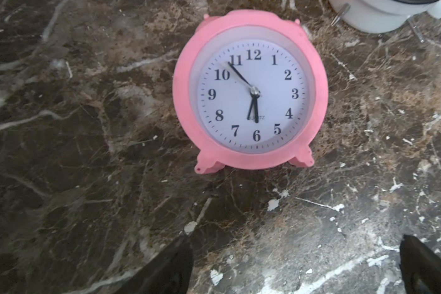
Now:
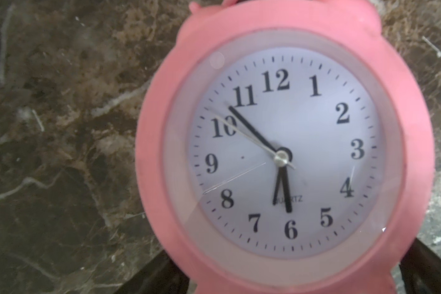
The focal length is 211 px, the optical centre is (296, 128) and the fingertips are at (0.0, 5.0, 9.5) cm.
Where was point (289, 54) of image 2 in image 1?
[261, 43]
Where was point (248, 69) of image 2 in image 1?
[239, 47]
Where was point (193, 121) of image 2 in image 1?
[203, 70]
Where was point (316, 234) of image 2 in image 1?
[271, 139]
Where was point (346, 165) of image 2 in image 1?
[289, 101]
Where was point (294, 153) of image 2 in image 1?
[261, 92]
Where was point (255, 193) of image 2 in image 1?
[237, 112]
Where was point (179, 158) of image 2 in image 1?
[193, 88]
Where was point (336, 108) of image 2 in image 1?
[285, 72]
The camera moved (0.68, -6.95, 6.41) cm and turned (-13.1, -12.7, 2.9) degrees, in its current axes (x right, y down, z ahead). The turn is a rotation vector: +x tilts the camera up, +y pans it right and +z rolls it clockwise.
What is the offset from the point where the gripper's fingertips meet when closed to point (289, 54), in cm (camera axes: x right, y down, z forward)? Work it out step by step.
Match in image 1: (261, 43)
Lens distortion: small, but non-square pixels can throw off triangulation
Depth ≈ 8.2 cm
Right of the camera ≈ -0.3 cm
Down from the camera ≈ -2.7 cm
Offset = (right, down, depth) − fingertips = (-0.3, -2.7, 8.2) − (0.0, 5.0, 9.5) = (-0.3, -7.7, -1.3) cm
Would closing now pinch that exact spot? no
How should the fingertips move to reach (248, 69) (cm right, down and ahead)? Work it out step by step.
Match in image 1: (239, 47)
Lens distortion: small, but non-square pixels can throw off triangulation
Depth ≈ 8.3 cm
Right of the camera = (x − centre x) × depth / focal length = (248 − 296) × 8.3 / 211 = -1.9 cm
Down from the camera = (y − centre y) × depth / focal length = (69 − 128) × 8.3 / 211 = -2.3 cm
Offset = (right, down, depth) − fingertips = (-1.9, -2.3, 8.3) − (0.0, 5.0, 9.5) = (-1.9, -7.3, -1.2) cm
Would closing now pinch that exact spot? no
